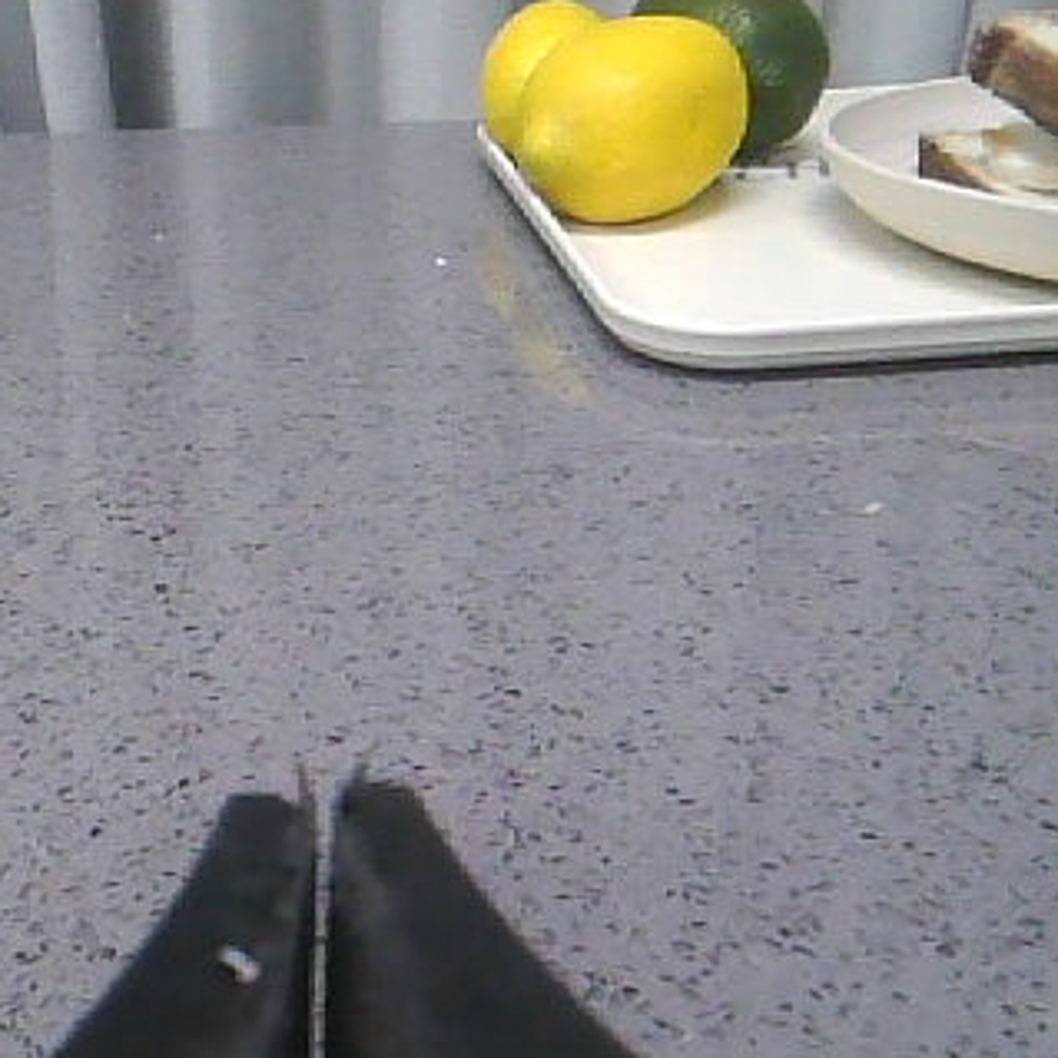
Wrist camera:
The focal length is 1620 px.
Which way does the tray at pixel x=761, y=276 travel if it's shoved inward, toward the photo's middle, left or right?
=> Left.
Suppose the arm on whichever side of the frame is closer handles the tray at pixel x=761, y=276. Is that the left-side arm?
=> No.
